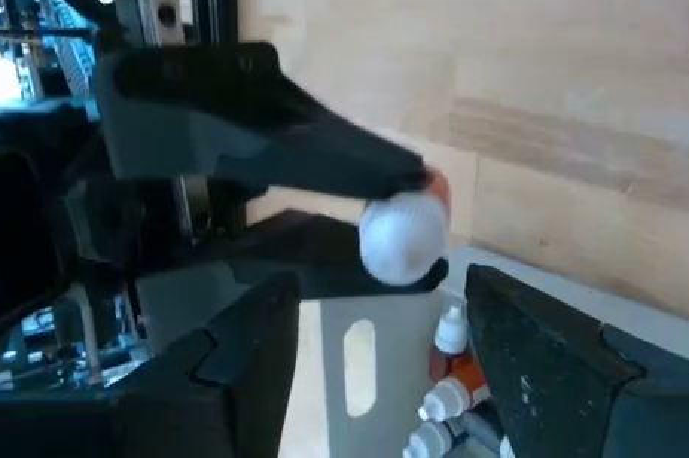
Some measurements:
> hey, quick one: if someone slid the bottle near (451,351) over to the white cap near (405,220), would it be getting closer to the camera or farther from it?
closer
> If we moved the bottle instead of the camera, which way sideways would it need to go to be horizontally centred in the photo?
left
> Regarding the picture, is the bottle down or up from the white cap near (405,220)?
down
